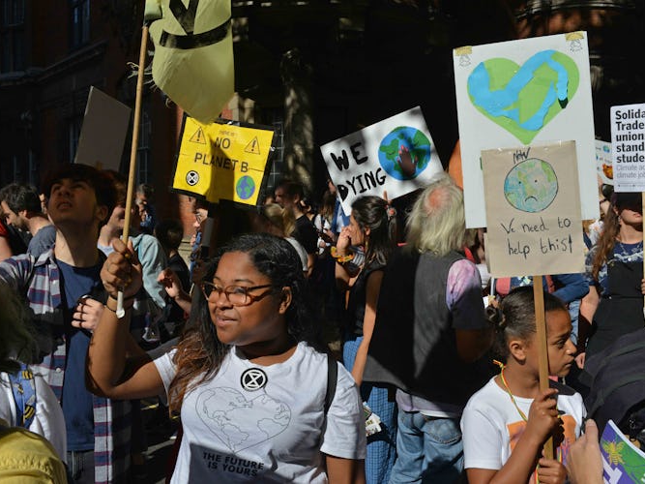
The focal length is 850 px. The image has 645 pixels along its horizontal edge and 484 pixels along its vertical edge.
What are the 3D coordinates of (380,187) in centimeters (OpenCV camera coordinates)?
(46, -43, 669)

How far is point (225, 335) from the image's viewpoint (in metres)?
2.58

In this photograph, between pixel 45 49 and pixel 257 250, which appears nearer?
pixel 257 250

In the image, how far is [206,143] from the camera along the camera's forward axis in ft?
15.3

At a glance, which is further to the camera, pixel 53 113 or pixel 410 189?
pixel 53 113

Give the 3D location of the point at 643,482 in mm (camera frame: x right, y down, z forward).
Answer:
(757, 567, 2010)

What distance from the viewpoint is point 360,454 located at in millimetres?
2522

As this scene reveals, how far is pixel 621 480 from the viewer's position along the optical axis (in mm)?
2095

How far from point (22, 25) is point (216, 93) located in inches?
1088

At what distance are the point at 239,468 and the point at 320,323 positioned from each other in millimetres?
554

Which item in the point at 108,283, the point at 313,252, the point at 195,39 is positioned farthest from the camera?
the point at 313,252

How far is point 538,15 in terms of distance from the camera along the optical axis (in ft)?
50.0

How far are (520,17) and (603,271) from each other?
1086 cm

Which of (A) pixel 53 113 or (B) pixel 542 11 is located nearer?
(B) pixel 542 11

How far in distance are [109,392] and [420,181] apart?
13.7ft

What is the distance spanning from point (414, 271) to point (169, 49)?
1874 millimetres

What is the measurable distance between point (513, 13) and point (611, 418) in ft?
48.6

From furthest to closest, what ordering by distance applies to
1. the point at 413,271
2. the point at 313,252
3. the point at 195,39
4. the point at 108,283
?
the point at 313,252 → the point at 413,271 → the point at 195,39 → the point at 108,283

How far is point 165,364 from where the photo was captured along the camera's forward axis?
2.80m

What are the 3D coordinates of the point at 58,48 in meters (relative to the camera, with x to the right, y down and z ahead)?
(-8.03, -5.87, 25.78)

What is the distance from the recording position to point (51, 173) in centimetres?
387

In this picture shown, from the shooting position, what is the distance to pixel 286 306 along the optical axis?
106 inches

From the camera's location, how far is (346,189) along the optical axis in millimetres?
6795
